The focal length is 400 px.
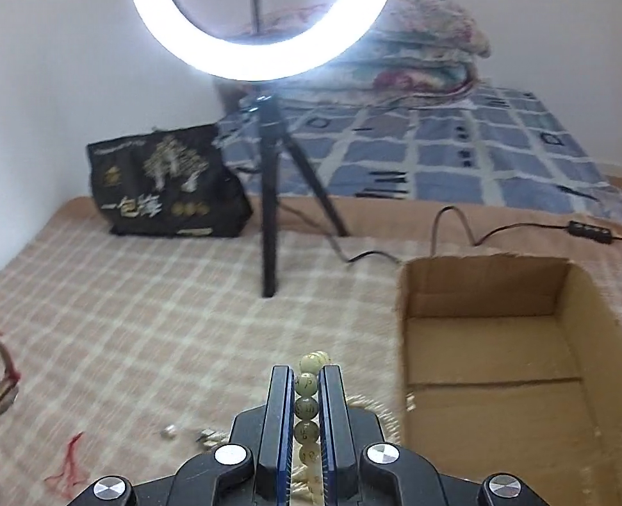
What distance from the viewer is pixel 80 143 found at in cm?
67.5

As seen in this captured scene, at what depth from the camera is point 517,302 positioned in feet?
1.06

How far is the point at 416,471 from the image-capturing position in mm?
69

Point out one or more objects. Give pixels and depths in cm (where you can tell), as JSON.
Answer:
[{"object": "black tripod", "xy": [269, 209], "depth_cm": 39.9}, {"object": "pale green bead bracelet", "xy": [307, 408]}, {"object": "red thread", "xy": [70, 462]}]

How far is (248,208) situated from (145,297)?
0.623ft

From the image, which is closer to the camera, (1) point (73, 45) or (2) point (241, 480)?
(2) point (241, 480)

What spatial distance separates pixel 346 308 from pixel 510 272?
0.517 feet

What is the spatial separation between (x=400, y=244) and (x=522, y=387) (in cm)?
22.5

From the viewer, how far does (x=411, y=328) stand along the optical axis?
13.19 inches

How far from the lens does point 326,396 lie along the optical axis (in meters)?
0.10

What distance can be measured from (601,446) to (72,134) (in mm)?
897

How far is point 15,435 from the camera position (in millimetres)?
264

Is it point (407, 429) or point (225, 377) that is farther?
point (225, 377)

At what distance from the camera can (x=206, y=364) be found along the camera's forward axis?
1.085 feet

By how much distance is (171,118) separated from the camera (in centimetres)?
94.8

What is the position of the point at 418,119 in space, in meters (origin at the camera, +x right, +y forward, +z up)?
(0.269, 0.926, 0.336)

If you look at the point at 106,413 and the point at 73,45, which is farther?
the point at 73,45

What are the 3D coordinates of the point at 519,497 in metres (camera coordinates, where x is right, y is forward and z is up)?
(0.041, 0.059, -0.047)
